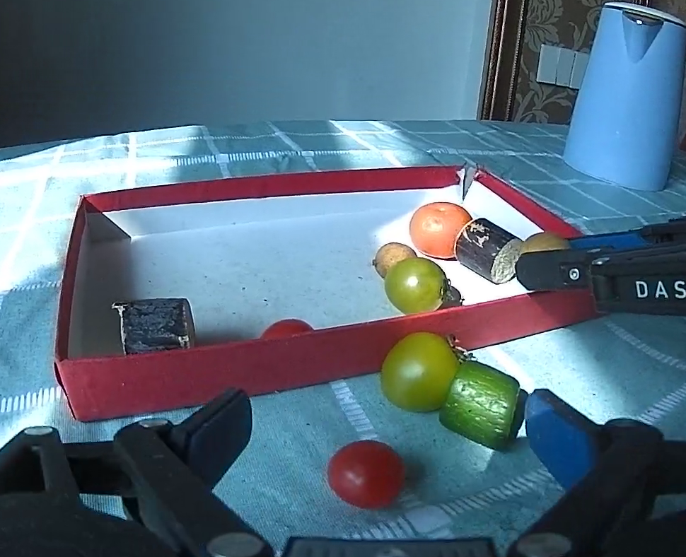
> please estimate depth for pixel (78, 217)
The depth is 304mm.
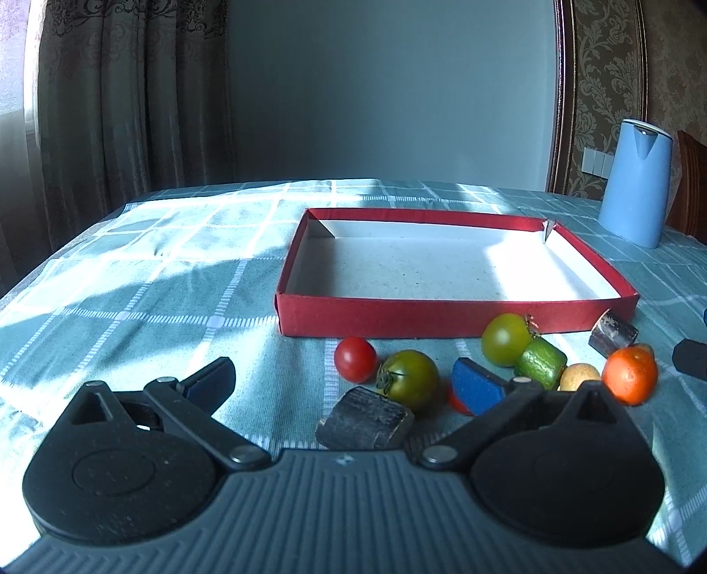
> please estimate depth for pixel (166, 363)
The depth is 192mm.
